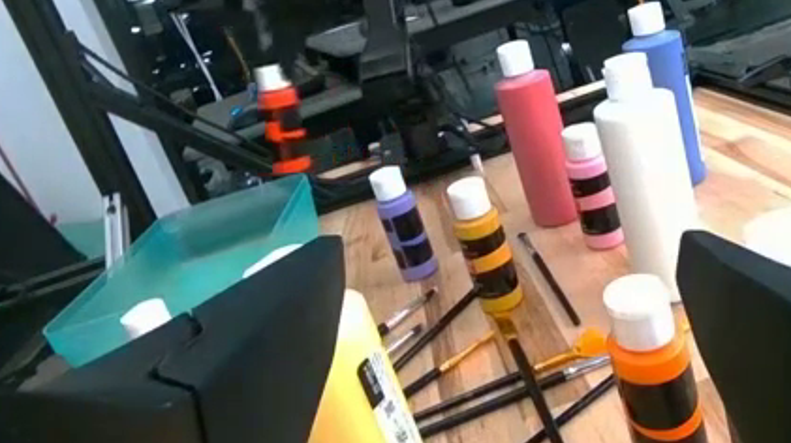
(1) A horizontal scan of the image sees the orange-and-black striped bottle at pixel <480, 233> before the orange bottle at pixel <647, 340>. At which edge, right or left, does the scan finish?
Solution: right
(2) With x counting up from the image's left edge, would assigning the orange bottle at pixel <647, 340>'s x to the orange-and-black striped bottle at pixel <480, 233> by mistake give an x that is too small or too large?
Solution: too large
(3) If the gripper traveled in a straight line from the camera to each object, which trip would be shorter, the orange-and-black striped bottle at pixel <480, 233> or the orange bottle at pixel <647, 340>?
Solution: the orange bottle
(4) Which of the orange bottle at pixel <647, 340> or the orange-and-black striped bottle at pixel <480, 233> could the wrist camera touch with a longer straight move?
Solution: the orange-and-black striped bottle
